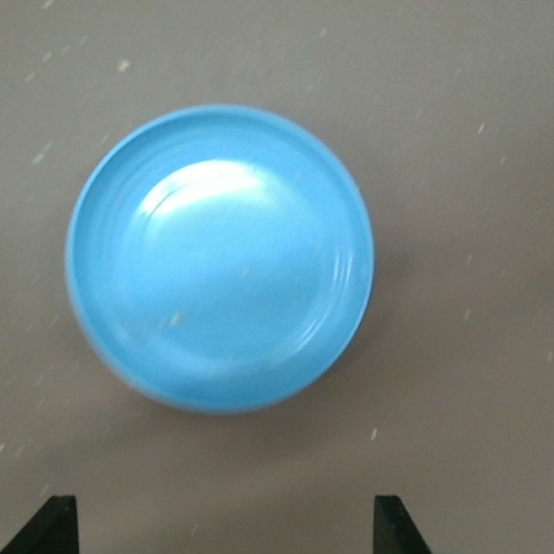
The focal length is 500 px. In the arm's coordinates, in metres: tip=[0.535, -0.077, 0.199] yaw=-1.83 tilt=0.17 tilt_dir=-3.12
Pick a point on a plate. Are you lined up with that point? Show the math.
Plate: at (219, 251)
Where the gripper would land: (231, 334)
Offset right in the image ≈ -0.006 m
Offset up in the image ≈ 0.058 m
Image right, in the arm's axes = (cos(yaw), sin(yaw)) = (cos(-1.83), sin(-1.83)) = (-0.256, -0.967)
Image up, in the arm's axes = (-sin(yaw), cos(yaw)) = (0.967, -0.256)
Move = offset right · image right + offset up · image up = -0.006 · (-0.256, -0.967) + 0.058 · (0.967, -0.256) = (0.058, -0.009) m
Target = tip + move = (0.535, -0.077) + (0.058, -0.009) = (0.593, -0.086) m
Length of the move = √(0.058² + (-0.009)²) = 0.059 m
Lined up (within 0.02 m)? 0.059 ≥ 0.02, so no
